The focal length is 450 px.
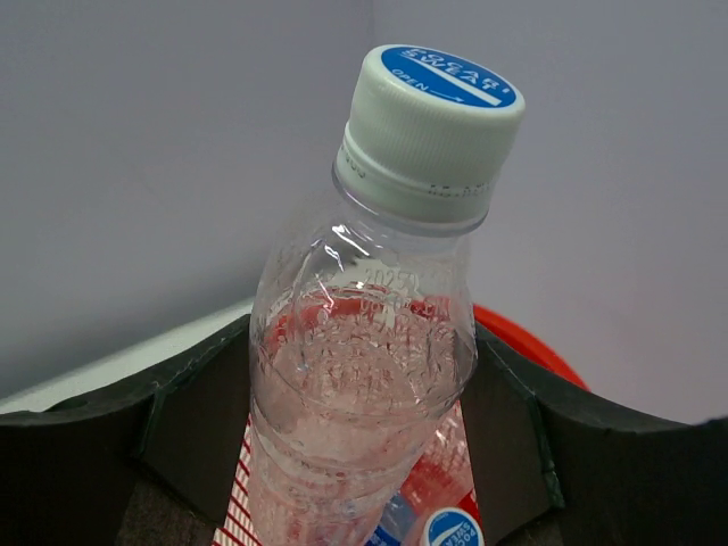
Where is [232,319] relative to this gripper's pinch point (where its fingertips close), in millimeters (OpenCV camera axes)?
(-192, 50, 475)

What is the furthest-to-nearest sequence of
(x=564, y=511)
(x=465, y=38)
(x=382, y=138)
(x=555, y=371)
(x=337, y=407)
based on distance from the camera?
(x=465, y=38), (x=555, y=371), (x=337, y=407), (x=382, y=138), (x=564, y=511)

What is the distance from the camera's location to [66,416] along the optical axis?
67 millimetres

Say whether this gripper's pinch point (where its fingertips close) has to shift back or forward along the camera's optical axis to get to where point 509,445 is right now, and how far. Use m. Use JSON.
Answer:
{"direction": "back", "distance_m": 0.052}

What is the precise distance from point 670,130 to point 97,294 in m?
0.598

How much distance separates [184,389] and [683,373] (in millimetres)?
378

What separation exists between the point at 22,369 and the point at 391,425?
23.82 inches

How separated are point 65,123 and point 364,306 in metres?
0.446

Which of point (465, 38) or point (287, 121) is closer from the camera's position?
point (465, 38)

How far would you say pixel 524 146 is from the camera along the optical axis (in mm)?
400

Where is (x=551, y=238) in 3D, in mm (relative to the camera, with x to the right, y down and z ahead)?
(163, -29, 411)

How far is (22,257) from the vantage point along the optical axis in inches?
18.48

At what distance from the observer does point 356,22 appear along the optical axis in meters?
0.518

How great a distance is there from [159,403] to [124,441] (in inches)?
0.47

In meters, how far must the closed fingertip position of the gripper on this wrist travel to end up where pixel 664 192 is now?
0.272

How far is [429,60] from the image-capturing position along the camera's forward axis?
10.1cm

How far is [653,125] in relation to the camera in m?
0.298

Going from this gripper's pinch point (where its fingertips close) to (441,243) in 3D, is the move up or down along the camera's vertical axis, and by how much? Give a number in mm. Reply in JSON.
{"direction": "up", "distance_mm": 26}

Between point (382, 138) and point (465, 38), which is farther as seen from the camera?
point (465, 38)

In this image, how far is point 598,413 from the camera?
0.231 feet

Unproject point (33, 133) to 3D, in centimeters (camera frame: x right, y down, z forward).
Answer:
(-32.0, -12.8, 41.4)

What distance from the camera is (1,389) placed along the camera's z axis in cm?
53.8

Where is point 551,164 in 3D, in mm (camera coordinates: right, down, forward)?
(152, -91, 382)

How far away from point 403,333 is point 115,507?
7.5cm

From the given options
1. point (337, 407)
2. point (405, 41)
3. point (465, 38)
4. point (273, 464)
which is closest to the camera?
point (337, 407)

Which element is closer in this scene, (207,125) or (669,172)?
(669,172)

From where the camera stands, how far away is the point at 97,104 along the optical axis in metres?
0.427
